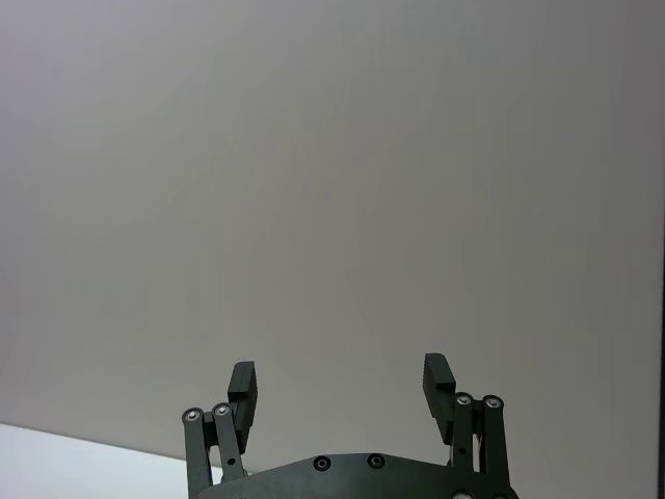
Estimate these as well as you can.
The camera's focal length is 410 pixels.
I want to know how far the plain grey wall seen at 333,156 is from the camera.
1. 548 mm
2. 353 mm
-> 2
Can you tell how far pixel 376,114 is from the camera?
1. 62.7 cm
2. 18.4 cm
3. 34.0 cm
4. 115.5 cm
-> 3
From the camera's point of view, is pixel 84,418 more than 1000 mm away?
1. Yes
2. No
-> 2
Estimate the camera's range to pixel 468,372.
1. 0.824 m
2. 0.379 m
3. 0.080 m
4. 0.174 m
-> 2
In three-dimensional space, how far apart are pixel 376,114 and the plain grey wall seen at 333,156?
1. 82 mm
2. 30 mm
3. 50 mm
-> 3
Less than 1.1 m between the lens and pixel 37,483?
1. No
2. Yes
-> 2
